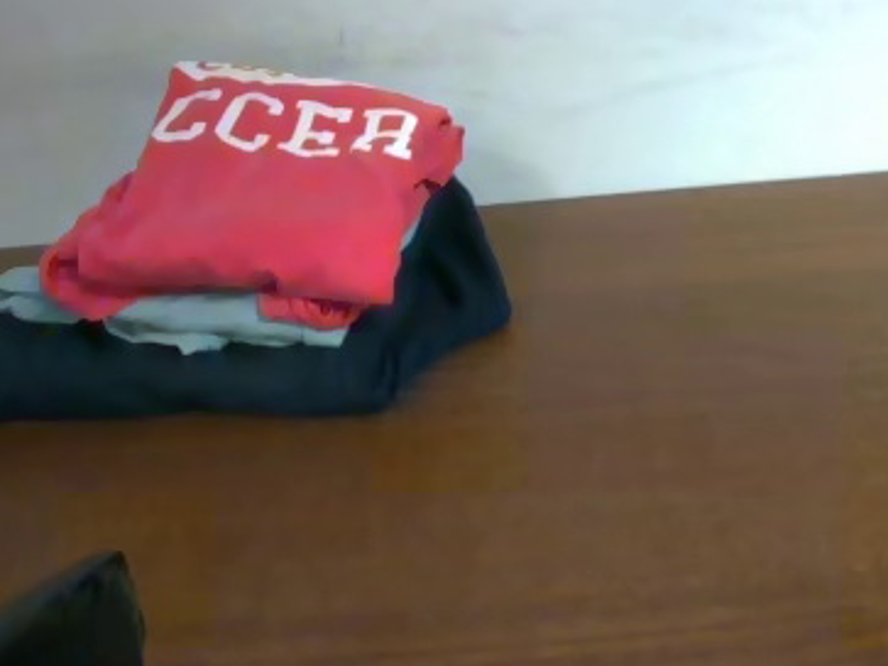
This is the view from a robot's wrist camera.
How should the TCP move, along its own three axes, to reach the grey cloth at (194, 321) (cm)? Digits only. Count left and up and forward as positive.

16.8, -10.9, 28.2

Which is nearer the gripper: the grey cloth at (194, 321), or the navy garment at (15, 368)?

grey cloth

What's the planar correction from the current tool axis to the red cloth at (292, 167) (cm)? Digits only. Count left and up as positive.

12.5, -4.4

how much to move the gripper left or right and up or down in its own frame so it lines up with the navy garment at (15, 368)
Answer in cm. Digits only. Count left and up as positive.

27.1, -13.8

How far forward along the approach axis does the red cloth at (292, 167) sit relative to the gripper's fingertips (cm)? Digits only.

33.3

